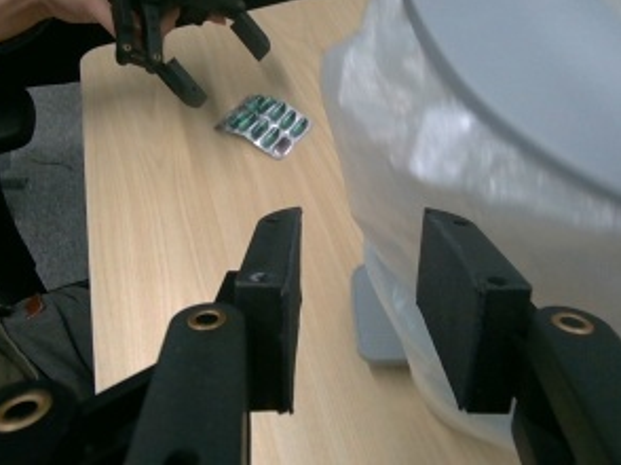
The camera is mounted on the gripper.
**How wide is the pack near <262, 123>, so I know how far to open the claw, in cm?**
7.1 cm

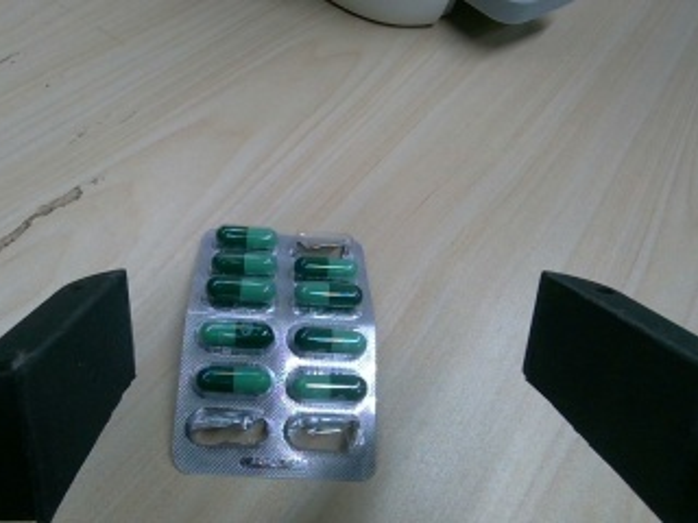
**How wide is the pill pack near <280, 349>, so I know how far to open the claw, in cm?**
5.8 cm

